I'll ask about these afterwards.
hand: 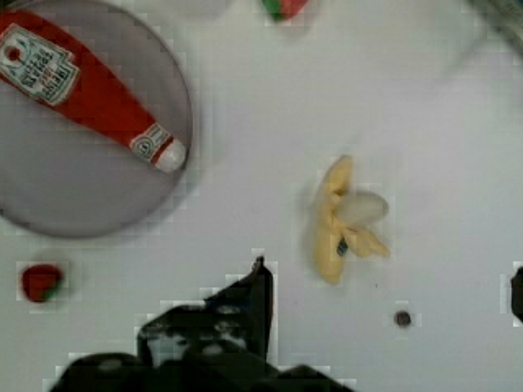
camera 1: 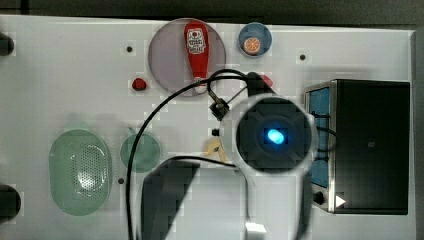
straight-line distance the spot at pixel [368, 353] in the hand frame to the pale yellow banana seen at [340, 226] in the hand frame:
14 centimeters
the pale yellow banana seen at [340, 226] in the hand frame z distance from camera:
51 centimeters
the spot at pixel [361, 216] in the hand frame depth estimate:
51 centimeters
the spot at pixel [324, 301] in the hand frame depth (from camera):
53 centimeters
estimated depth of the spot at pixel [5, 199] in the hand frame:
54 centimeters
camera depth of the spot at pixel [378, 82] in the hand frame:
54 centimeters
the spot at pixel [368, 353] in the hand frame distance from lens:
52 centimeters
